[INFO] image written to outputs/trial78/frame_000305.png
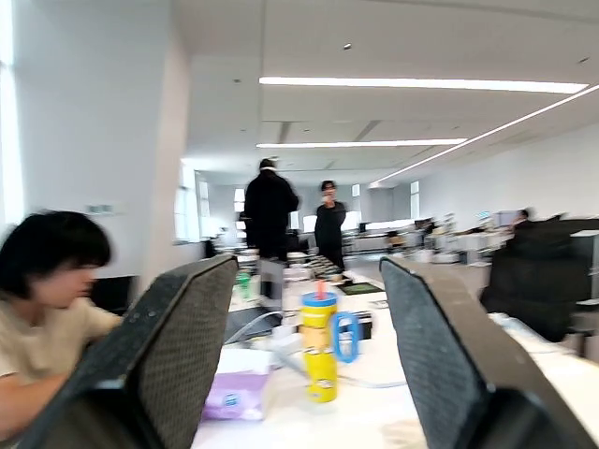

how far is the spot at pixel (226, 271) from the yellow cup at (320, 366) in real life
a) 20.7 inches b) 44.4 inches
a) 20.7 inches
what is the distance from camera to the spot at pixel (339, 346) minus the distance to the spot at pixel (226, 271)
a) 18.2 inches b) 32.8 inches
a) 18.2 inches
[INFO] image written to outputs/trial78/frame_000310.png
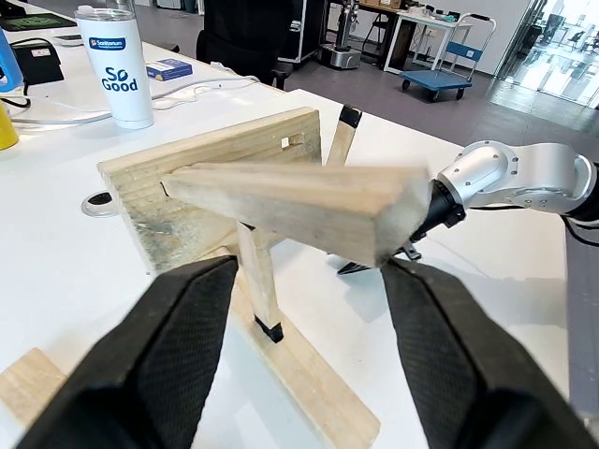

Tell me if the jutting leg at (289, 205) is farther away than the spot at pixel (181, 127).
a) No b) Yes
a) No
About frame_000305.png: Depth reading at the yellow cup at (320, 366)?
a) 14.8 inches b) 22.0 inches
b) 22.0 inches
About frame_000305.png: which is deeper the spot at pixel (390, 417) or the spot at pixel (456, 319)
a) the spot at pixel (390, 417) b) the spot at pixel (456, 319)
a) the spot at pixel (390, 417)
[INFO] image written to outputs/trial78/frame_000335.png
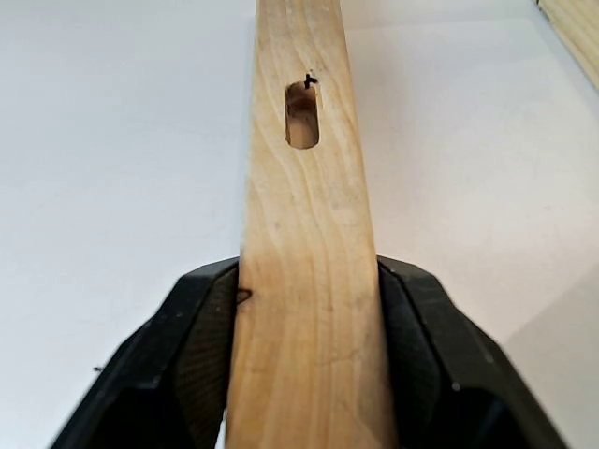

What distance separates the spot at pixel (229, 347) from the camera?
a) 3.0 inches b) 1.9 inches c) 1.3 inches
a) 3.0 inches
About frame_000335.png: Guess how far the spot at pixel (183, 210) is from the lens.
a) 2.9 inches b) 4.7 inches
b) 4.7 inches
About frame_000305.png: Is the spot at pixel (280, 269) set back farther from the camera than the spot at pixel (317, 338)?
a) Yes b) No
a) Yes
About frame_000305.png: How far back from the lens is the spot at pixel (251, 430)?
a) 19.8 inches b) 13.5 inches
a) 19.8 inches
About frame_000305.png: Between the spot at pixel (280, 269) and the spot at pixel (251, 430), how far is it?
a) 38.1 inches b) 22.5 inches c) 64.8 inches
b) 22.5 inches
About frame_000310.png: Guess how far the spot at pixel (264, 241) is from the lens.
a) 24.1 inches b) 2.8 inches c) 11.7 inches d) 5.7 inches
d) 5.7 inches
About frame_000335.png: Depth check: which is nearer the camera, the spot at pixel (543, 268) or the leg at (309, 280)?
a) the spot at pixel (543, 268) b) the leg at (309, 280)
b) the leg at (309, 280)
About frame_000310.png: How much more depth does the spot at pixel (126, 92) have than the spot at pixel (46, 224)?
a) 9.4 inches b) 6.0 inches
b) 6.0 inches
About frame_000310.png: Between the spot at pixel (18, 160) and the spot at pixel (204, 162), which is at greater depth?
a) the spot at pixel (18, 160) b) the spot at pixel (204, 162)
a) the spot at pixel (18, 160)
